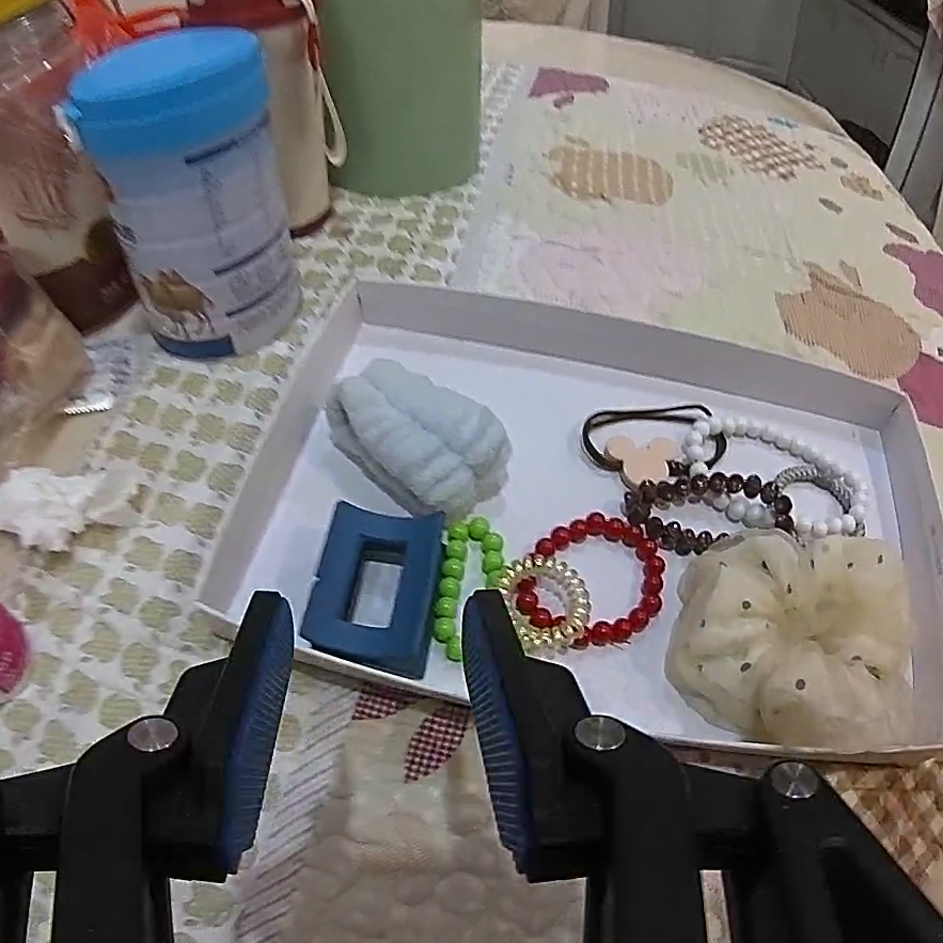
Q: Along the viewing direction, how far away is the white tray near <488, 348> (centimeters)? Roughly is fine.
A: 37 cm
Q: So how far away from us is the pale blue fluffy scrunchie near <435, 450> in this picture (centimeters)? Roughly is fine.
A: 28 cm
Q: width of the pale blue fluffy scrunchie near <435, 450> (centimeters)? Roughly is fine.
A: 5 cm
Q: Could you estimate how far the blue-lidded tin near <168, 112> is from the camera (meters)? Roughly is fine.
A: 0.26 m
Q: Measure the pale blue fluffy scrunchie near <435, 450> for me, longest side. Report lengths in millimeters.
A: 90 mm
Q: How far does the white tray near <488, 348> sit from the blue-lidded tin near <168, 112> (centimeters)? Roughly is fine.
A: 21 cm
